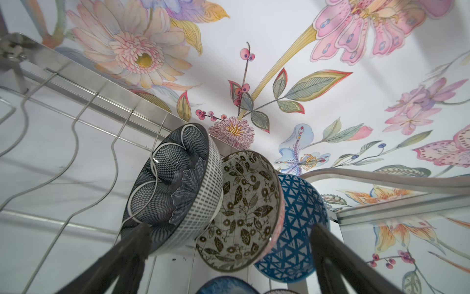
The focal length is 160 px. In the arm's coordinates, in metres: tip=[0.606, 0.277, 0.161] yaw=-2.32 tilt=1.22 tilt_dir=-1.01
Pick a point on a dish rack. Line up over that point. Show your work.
Dish rack: at (77, 160)
Spot straight below the gripper: (195, 242)
Error right in the picture ≈ -0.105 m
Error up in the picture ≈ 0.077 m
Picture right, in the arm's axes = (cos(yaw), sin(yaw)) = (cos(-2.32), sin(-2.32)) = (-0.681, -0.732)
Picture up, in the arm's axes = (-sin(yaw), cos(yaw)) = (0.732, -0.681)
Move = error right × picture right + error up × picture up = -0.105 × (-0.681, -0.732) + 0.077 × (0.732, -0.681) = (0.128, 0.024) m
Goal = tip + move = (0.606, 0.277) + (0.128, 0.024) = (0.734, 0.301) m
Distance to move = √(0.128² + 0.024²) = 0.130 m
Lined up already (within 0.02 m)? 0.130 ≥ 0.02, so no
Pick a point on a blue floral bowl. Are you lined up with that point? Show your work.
Blue floral bowl: at (287, 264)
Spot straight below the gripper: (195, 242)
Error right in the picture ≈ 0.148 m
Error up in the picture ≈ -0.009 m
Picture right, in the arm's axes = (cos(yaw), sin(yaw)) = (cos(-2.32), sin(-2.32)) = (-0.681, -0.732)
Picture up, in the arm's axes = (-sin(yaw), cos(yaw)) = (0.732, -0.681)
Move = error right × picture right + error up × picture up = 0.148 × (-0.681, -0.732) + (-0.009) × (0.732, -0.681) = (-0.107, -0.102) m
Goal = tip + move = (0.606, 0.277) + (-0.107, -0.102) = (0.499, 0.175) m
Distance to move = √((-0.107)² + (-0.102)²) = 0.148 m
Lined up (within 0.02 m)? 0.148 ≥ 0.02, so no
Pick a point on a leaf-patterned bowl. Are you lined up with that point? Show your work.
Leaf-patterned bowl: at (239, 237)
Spot straight below the gripper: (195, 242)
Error right in the picture ≈ 0.080 m
Error up in the picture ≈ 0.016 m
Picture right, in the arm's axes = (cos(yaw), sin(yaw)) = (cos(-2.32), sin(-2.32)) = (-0.681, -0.732)
Picture up, in the arm's axes = (-sin(yaw), cos(yaw)) = (0.732, -0.681)
Move = error right × picture right + error up × picture up = 0.080 × (-0.681, -0.732) + 0.016 × (0.732, -0.681) = (-0.043, -0.069) m
Goal = tip + move = (0.606, 0.277) + (-0.043, -0.069) = (0.563, 0.208) m
Distance to move = √((-0.043)² + (-0.069)²) = 0.081 m
Lined up (within 0.02 m)? 0.081 ≥ 0.02, so no
